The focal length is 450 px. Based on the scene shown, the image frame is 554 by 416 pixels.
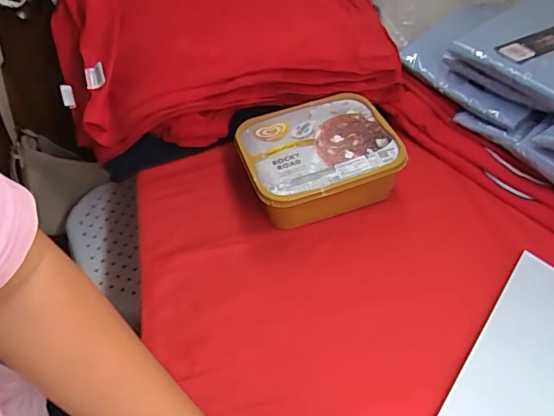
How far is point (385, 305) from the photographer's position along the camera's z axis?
1.690ft

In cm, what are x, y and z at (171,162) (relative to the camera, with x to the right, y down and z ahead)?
(-15.7, -6.8, 67.2)

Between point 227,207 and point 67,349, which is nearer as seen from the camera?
point 67,349

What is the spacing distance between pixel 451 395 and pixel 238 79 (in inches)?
18.30

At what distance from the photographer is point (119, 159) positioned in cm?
66.9

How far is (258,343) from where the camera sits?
0.491 m

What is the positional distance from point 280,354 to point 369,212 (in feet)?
0.741

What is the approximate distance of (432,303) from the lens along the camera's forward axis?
0.513 meters

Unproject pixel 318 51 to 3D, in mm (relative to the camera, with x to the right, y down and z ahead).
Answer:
(61, -230, 655)

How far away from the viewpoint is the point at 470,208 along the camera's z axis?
1.956 feet

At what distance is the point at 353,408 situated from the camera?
0.443m

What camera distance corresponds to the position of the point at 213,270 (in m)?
0.556

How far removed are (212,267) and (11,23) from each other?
0.516m

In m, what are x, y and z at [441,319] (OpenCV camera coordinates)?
(0.186, 0.126, 0.498)

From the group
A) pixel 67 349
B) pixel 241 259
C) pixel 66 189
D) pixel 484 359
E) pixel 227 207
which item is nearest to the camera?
pixel 67 349

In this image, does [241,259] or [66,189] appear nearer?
[241,259]

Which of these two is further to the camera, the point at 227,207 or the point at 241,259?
the point at 227,207

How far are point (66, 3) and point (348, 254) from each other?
0.569 meters

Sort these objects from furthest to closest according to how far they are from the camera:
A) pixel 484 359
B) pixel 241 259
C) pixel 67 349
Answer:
pixel 241 259 → pixel 484 359 → pixel 67 349

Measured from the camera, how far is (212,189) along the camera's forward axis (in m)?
0.644

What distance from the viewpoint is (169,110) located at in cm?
61.8

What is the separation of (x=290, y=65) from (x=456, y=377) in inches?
17.86

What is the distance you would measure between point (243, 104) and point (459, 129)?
1.067ft
